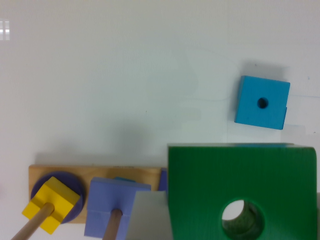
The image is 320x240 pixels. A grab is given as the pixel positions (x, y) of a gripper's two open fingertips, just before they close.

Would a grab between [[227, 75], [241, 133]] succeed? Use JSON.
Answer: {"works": false, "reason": "slips"}

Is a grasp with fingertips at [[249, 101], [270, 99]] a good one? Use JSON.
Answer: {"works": false, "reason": "too_narrow"}

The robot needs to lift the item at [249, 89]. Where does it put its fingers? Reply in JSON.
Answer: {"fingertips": [[230, 98], [289, 107]]}

